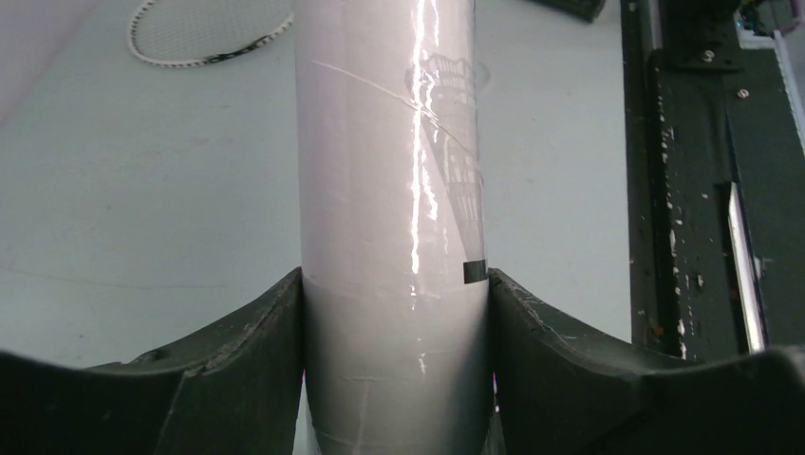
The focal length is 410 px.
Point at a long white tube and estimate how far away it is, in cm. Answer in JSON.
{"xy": [389, 174], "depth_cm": 10.8}
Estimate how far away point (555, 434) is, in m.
0.08
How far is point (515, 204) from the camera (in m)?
0.38
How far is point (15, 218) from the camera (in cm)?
42.2
